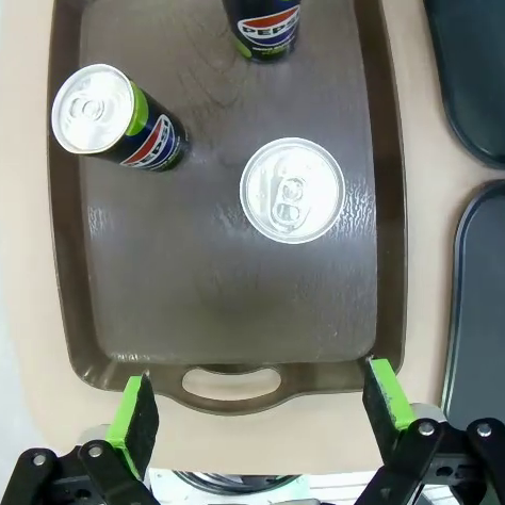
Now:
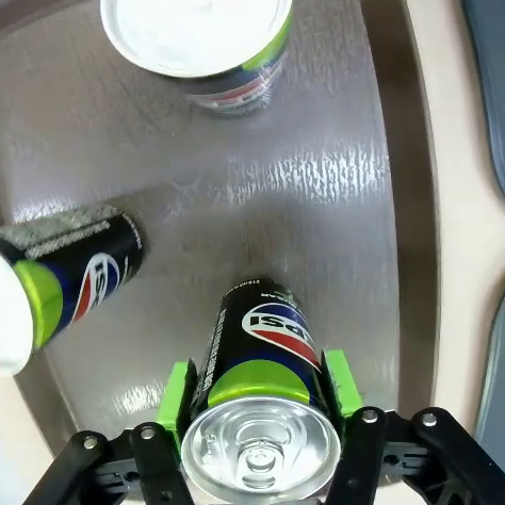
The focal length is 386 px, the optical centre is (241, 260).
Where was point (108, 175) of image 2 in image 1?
[168, 95]
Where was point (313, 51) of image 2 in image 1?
[320, 29]
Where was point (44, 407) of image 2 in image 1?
[69, 286]
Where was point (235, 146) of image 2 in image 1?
[262, 83]
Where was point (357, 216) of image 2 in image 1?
[344, 139]
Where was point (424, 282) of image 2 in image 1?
[394, 189]
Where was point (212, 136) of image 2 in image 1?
[247, 76]
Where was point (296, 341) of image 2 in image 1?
hidden
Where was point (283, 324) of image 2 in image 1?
hidden
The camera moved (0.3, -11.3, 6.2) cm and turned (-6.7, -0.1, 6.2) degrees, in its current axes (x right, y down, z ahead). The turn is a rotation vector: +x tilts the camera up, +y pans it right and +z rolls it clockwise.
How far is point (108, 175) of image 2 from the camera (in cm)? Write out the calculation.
In image 1: (168, 95)
Lens distortion: too large to triangulate
Estimated depth ≈ 21.8 cm
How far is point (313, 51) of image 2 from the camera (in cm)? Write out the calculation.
In image 1: (320, 29)
Lens distortion: too large to triangulate
Estimated depth ≈ 18.9 cm
